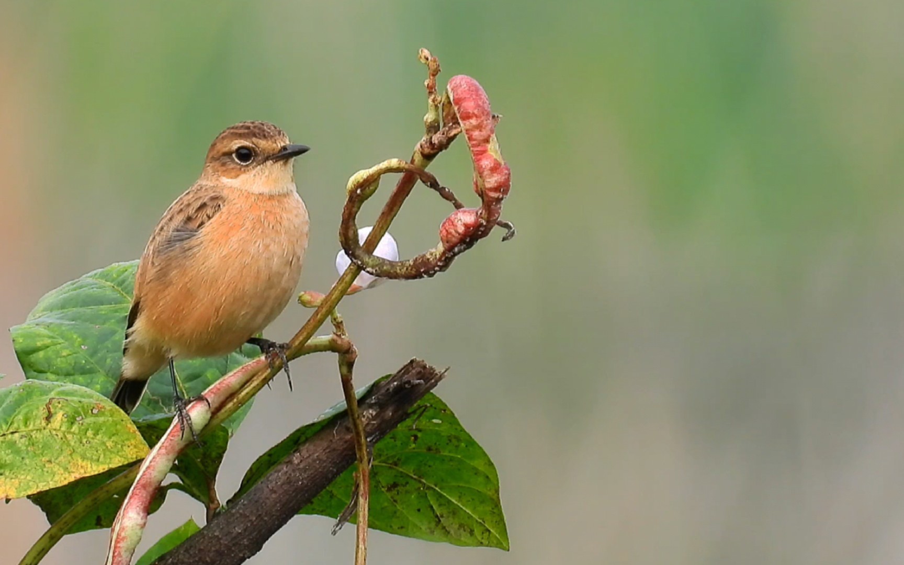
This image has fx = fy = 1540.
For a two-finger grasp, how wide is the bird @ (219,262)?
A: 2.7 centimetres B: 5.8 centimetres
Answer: B
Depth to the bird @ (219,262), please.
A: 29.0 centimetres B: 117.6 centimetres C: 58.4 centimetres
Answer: C
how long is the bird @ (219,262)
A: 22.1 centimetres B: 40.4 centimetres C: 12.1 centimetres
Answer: C
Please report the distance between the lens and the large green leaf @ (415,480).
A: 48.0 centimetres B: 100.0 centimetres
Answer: A
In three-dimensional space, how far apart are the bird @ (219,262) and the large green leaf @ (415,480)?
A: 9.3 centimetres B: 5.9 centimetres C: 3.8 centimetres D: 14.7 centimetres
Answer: D
